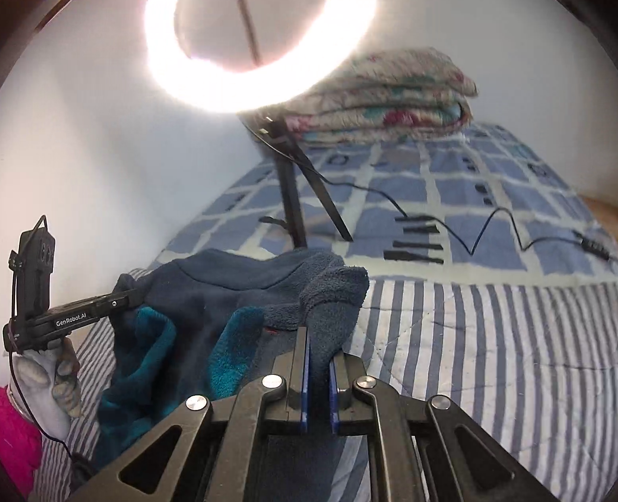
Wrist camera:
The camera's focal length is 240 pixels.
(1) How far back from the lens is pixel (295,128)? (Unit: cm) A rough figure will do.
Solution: 80 centimetres
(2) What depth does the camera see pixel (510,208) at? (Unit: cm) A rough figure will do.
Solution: 32 centimetres
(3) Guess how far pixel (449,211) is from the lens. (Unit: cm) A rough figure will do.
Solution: 35 centimetres
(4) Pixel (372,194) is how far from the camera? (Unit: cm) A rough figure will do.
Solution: 46 centimetres
